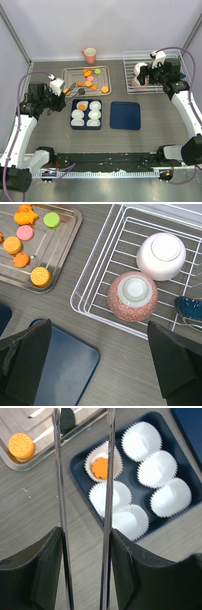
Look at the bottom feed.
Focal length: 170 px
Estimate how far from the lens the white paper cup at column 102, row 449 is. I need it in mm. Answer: The camera is 313 mm from the white paper cup at column 102, row 449.
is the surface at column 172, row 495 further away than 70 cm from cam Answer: no
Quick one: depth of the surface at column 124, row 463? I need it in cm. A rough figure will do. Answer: About 34 cm from the camera.
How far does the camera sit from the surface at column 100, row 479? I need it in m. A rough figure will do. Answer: 0.32 m, roughly.
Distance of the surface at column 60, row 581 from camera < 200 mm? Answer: no
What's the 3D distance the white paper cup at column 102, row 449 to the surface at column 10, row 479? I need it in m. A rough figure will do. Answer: Best guess: 0.19 m.
